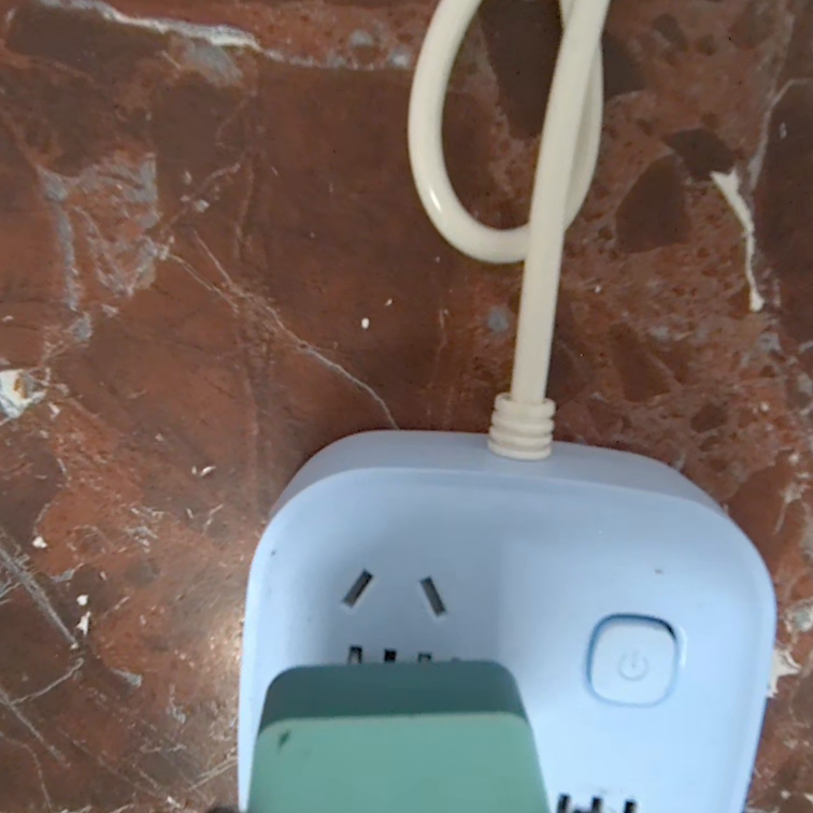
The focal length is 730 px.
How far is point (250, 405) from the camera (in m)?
0.16
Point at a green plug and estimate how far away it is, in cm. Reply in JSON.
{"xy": [396, 785], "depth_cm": 9.5}
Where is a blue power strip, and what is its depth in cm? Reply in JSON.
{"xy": [629, 561], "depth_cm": 12.8}
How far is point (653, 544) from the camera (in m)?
0.13
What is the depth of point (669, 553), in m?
0.13
